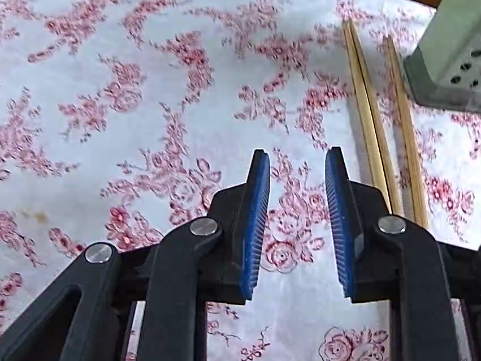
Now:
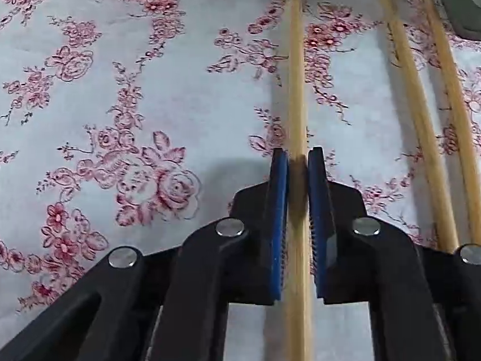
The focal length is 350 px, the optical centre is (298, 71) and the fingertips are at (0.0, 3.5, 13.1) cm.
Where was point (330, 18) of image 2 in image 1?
[323, 85]
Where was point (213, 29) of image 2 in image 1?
[237, 85]
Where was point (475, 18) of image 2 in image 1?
[431, 91]
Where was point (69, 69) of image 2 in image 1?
[121, 102]
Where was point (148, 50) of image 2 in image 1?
[187, 96]
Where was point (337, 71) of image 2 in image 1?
[327, 125]
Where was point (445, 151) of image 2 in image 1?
[401, 186]
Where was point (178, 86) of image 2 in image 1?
[213, 127]
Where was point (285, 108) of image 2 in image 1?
[291, 149]
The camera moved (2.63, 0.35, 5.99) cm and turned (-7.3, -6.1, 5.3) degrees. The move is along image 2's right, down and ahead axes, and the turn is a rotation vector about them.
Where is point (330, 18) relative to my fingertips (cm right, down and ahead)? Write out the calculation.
Match in image 1: (323, 85)
Lens distortion: small
Without the rotation = (323, 85) rotated by (7.3, 6.1, -5.3) degrees = (360, 36)
Parallax in x = 360 − 330 = 30 px
Pixels from centre = 360 − 298 = 62 px
Depth = (focal length × move right − pixels from centre × move ahead) / parallax = (350 × 2.63 − 62 × 5.99) / 30 = (920.5 − 371.38) / 30 = 549.12 / 30 = 18.3 cm
Right of the camera = (x − centre x) × depth / focal length = (330 − 298) × 18.3 / 350 = 1.7 cm
Down from the camera = (y − centre y) × depth / focal length = (18 − 71) × 18.3 / 350 = -2.8 cm
Offset = (right, down, depth) − fingertips = (1.7, -2.8, 18.3) − (0.0, 3.5, 13.1) = (1.7, -6.3, 5.2) cm
Between the fingers? no
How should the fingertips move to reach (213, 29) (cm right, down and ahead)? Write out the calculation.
Match in image 1: (237, 85)
Lens distortion: small
Without the rotation = (237, 85) rotated by (7.3, 6.1, -5.3) degrees = (274, 44)
Parallax in x = 274 − 213 = 61 px
Pixels from centre = 274 − 298 = -24 px
Depth = (focal length × move right − pixels from centre × move ahead) / parallax = (350 × 2.63 − (-24) × 5.99) / 61 = (920.5 − (-143.76)) / 61 = 1064.26 / 61 = 17.4 cm
Right of the camera = (x − centre x) × depth / focal length = (213 − 298) × 17.4 / 350 = -4.2 cm
Down from the camera = (y − centre y) × depth / focal length = (29 − 71) × 17.4 / 350 = -2.1 cm
Offset = (right, down, depth) − fingertips = (-4.2, -2.1, 17.4) − (0.0, 3.5, 13.1) = (-4.2, -5.6, 4.3) cm
Between the fingers? no
